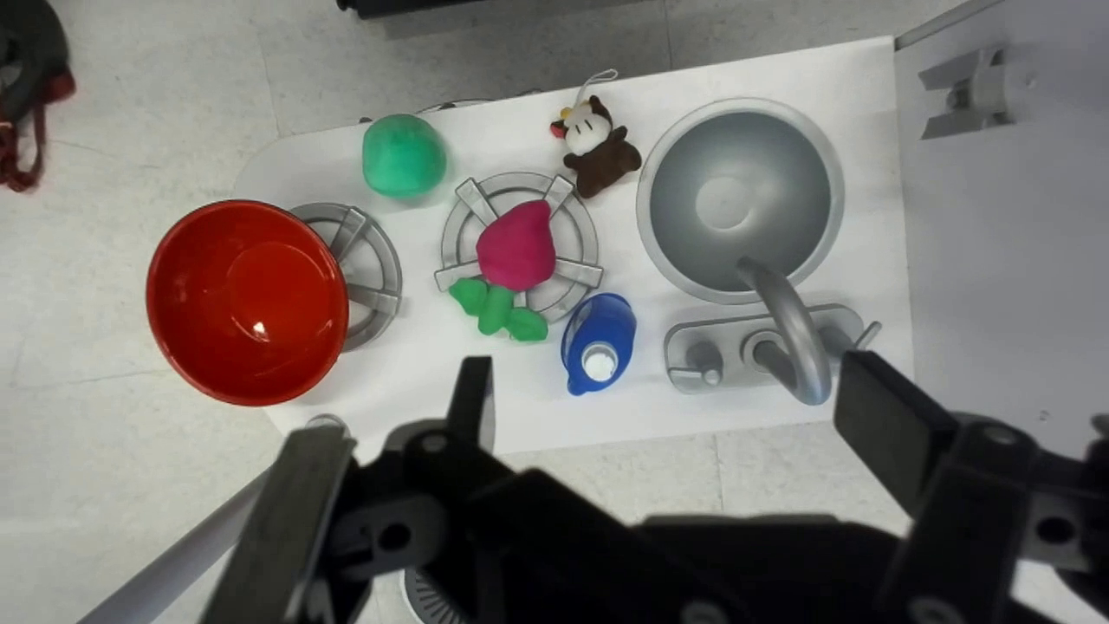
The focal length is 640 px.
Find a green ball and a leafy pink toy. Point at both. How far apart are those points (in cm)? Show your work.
Green ball: at (402, 144), depth: about 47.9 cm
Leafy pink toy: at (514, 241), depth: about 47.2 cm
Difference across the image: about 11.2 cm
Depth difference = 47.9 - 47.2 = 0.7 cm
Total distance = sqrt(difference across the image^2 + depth difference^2) = sqrt(11.2^2 + 0.7^2) = 11.2 cm
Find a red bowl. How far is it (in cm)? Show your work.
Pixel: (248, 310)
Edges: (247, 200), (247, 405)
Apparent size = 405 - 200 = 205 px
Actual size: about 15.6 cm
Distance = focal length * actual size / apparent size = 640 * 15.6 / 205 = 48.7 cm
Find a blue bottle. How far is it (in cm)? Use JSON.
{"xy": [599, 336], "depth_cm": 44.8}
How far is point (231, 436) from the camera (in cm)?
106.2
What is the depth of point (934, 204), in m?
0.460
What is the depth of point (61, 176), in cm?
101.0
